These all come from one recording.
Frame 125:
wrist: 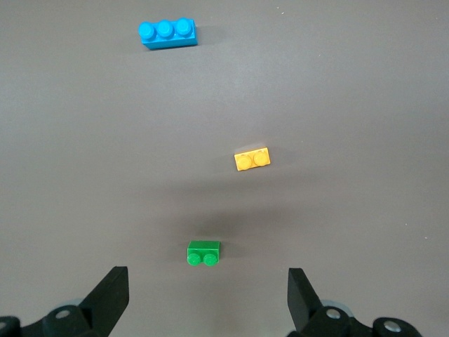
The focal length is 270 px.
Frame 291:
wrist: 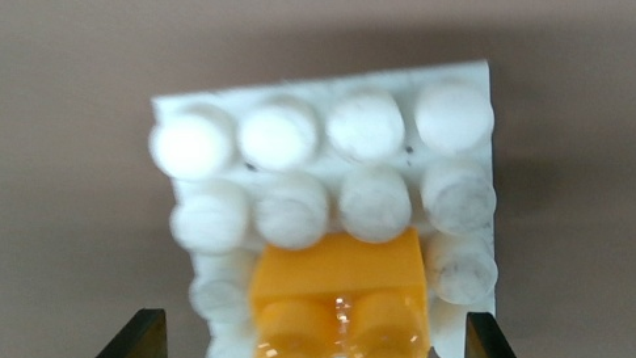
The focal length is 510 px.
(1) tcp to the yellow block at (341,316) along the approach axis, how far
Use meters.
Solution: 0.008
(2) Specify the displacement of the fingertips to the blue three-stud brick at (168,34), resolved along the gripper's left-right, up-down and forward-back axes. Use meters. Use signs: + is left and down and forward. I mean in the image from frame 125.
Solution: (0.088, -0.267, 0.315)
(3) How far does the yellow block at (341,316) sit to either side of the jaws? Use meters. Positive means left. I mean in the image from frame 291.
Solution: -0.007
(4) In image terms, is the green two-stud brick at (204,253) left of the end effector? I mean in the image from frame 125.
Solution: Yes
